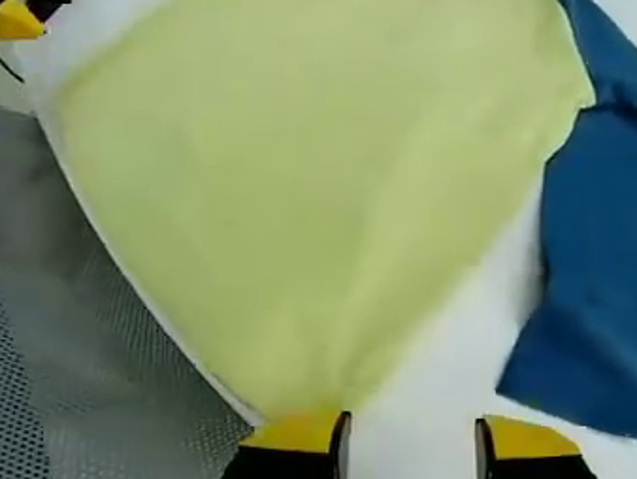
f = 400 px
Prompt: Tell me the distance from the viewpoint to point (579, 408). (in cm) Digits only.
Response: 12.2

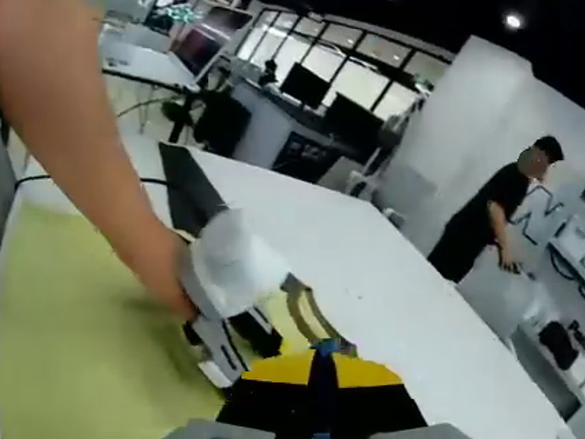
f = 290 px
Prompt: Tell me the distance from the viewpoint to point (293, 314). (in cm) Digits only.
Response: 40.1

